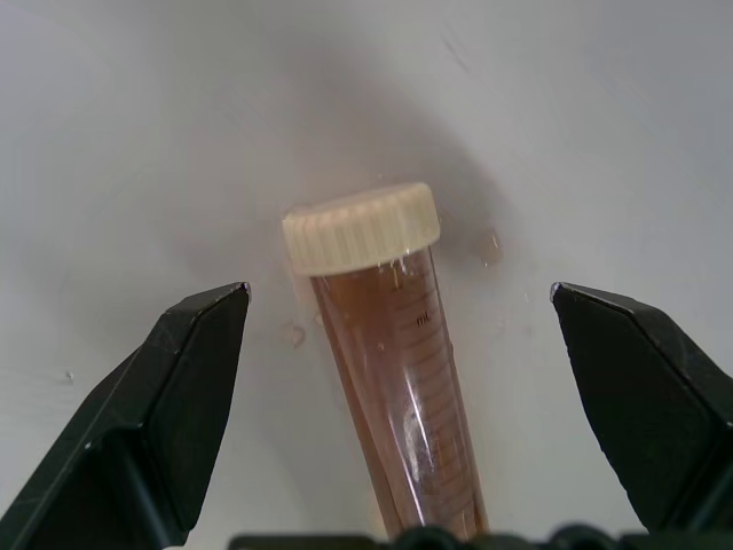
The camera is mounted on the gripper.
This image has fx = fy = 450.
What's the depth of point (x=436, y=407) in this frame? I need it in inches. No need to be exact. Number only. 4
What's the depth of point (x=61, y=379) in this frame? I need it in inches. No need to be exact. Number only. 4
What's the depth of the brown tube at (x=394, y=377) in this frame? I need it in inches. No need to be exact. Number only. 4
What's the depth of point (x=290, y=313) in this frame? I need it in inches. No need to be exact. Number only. 5
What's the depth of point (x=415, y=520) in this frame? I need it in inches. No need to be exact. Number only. 4
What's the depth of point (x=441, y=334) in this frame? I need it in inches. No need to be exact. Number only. 4
